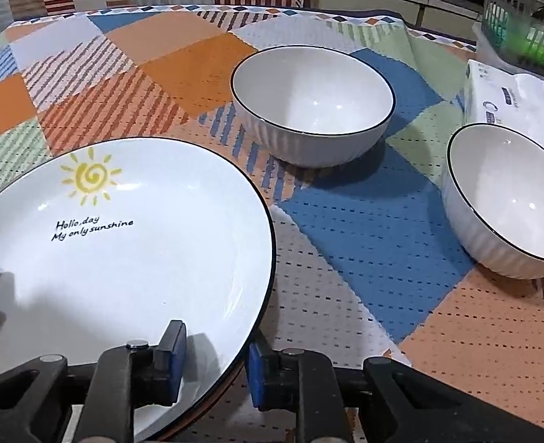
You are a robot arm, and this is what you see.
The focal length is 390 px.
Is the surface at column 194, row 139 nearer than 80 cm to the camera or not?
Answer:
Yes.
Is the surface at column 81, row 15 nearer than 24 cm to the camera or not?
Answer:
No.
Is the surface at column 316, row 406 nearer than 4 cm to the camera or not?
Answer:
No.
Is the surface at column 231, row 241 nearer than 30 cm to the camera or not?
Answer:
Yes.
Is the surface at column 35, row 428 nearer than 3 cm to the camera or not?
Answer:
No.
